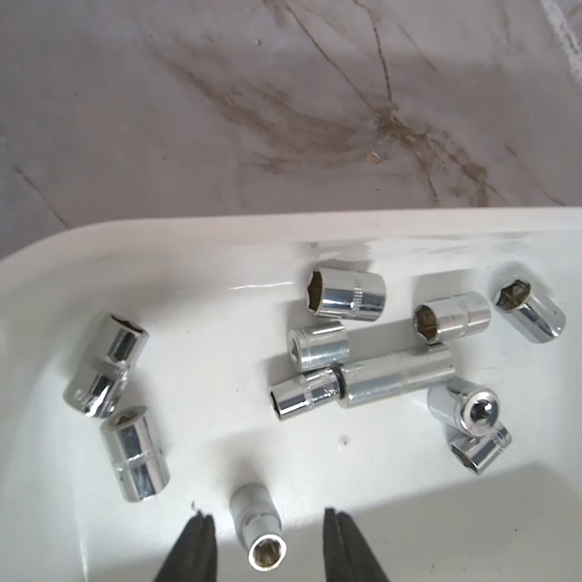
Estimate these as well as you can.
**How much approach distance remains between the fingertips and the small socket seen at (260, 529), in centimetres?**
2.5

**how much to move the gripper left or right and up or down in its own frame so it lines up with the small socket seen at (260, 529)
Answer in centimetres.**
left 0.4, down 3.4

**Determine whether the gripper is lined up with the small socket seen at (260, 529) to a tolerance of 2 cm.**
No

